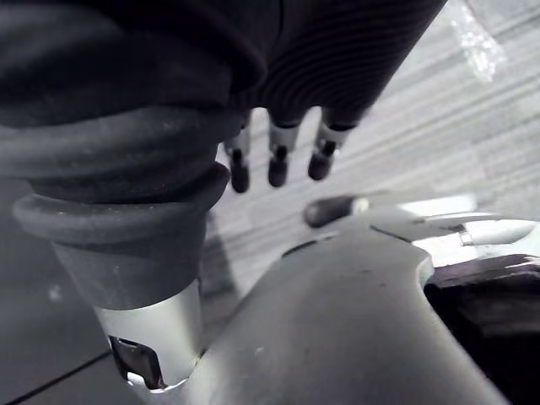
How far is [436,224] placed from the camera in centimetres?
12.4

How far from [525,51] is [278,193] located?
0.553 m

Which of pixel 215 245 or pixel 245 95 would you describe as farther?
pixel 215 245

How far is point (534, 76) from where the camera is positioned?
0.472m

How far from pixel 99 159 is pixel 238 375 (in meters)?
0.074

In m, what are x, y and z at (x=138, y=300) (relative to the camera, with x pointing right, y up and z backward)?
(-0.033, -0.023, -0.067)

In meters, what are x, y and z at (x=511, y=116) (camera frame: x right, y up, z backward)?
(0.473, 0.183, -0.483)

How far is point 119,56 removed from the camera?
1.40 inches

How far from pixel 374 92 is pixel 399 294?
0.080m

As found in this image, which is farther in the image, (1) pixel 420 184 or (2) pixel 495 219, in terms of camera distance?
(1) pixel 420 184

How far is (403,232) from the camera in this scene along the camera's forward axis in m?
0.121

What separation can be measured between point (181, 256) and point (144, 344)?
0.026m

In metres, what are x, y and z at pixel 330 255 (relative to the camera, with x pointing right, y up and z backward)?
(0.031, -0.020, -0.120)

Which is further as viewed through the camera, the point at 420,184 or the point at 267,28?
the point at 420,184

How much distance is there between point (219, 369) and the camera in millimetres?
82

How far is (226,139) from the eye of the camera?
6.2 cm

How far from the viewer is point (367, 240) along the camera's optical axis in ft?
0.378

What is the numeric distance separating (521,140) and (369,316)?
619 mm

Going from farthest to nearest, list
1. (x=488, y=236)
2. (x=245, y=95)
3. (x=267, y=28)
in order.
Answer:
(x=488, y=236) > (x=245, y=95) > (x=267, y=28)

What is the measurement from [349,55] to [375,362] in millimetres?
91

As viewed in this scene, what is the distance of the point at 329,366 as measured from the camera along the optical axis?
0.257ft

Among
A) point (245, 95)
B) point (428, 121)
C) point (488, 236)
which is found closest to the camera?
point (245, 95)

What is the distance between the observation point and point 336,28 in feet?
0.214
